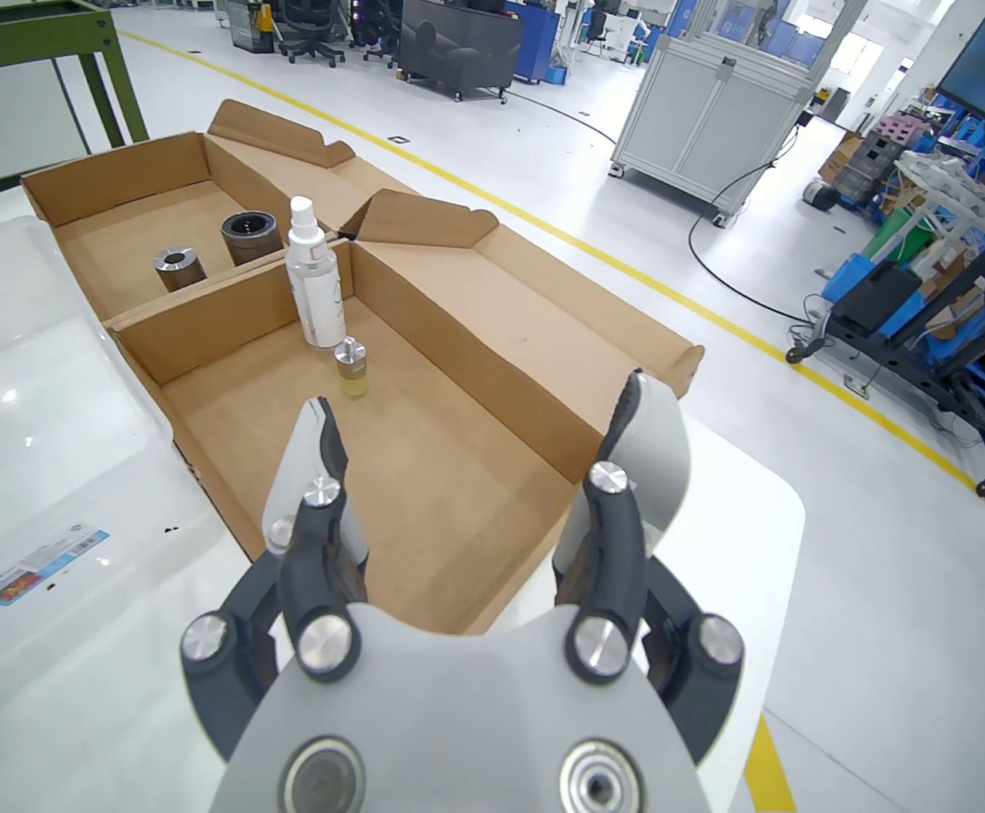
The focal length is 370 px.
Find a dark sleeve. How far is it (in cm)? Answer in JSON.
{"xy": [248, 236], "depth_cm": 34.2}
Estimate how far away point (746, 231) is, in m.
2.421
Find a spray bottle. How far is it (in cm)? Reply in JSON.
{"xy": [317, 283], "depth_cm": 30.4}
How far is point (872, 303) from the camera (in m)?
1.465
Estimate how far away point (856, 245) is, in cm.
272.9
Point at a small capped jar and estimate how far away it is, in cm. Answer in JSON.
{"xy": [352, 369], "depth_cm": 31.0}
